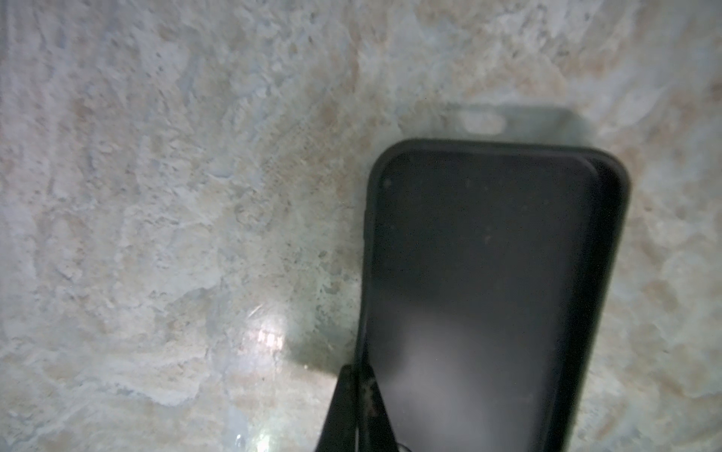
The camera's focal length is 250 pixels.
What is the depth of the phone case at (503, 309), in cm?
9.5
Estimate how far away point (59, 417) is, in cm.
9.9
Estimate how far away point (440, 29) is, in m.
0.073
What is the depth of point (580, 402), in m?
0.104
